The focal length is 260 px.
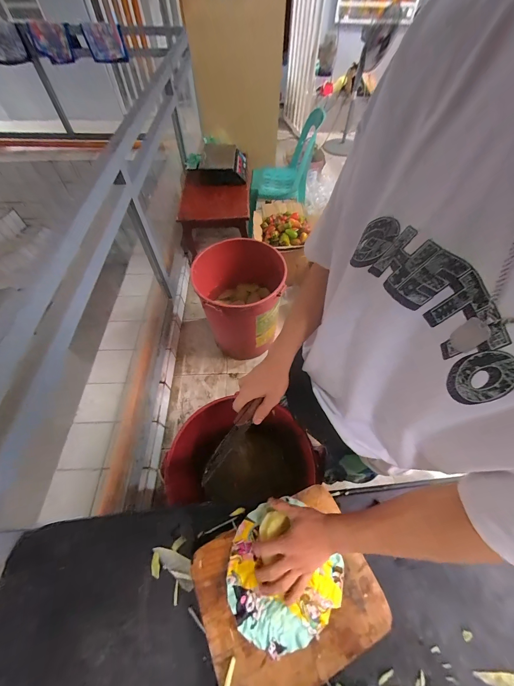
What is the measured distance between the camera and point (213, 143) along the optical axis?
192.8 centimetres

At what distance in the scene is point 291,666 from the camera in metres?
0.404

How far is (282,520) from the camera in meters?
0.473

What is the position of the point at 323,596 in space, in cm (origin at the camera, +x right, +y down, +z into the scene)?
(11.4, 43.3, 44.5)

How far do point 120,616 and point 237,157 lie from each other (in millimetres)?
2299

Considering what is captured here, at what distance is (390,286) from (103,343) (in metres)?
1.570

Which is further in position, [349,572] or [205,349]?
[205,349]

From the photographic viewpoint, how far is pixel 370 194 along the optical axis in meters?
0.268

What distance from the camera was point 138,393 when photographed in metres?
1.294

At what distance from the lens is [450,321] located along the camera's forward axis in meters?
0.226

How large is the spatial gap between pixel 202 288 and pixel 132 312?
1.645 ft

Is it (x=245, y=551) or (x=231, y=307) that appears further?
(x=231, y=307)

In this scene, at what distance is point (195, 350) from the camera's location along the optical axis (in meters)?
1.630

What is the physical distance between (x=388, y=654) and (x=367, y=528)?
263 millimetres

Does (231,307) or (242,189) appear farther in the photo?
(242,189)

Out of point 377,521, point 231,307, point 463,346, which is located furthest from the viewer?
point 231,307

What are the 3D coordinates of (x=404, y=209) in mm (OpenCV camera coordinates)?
(129, -116, 228)

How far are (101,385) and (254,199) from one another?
150.2 centimetres

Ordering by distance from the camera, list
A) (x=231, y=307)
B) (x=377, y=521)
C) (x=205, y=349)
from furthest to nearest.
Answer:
(x=205, y=349) → (x=231, y=307) → (x=377, y=521)

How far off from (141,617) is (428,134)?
30.55 inches

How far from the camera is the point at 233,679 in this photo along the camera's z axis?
0.395m

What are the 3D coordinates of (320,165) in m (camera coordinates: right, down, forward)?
(0.585, -1.644, 2.418)

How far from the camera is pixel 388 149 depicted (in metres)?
0.237
